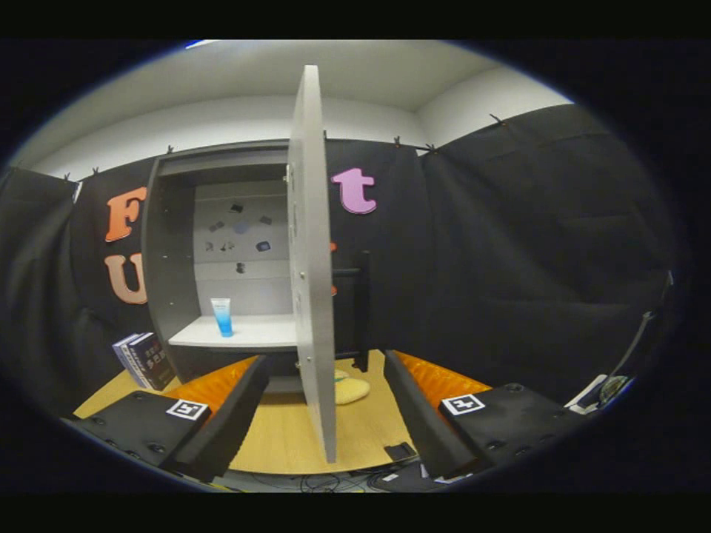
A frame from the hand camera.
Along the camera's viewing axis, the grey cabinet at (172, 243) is 53.3 centimeters out.
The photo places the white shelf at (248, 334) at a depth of 58.8 centimeters.
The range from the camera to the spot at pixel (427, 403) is 8.5 centimeters.
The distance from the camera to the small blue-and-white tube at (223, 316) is 52.1 centimeters.
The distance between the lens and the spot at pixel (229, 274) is 74.1 centimeters.
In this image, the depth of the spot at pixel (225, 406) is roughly 7.5 centimeters.
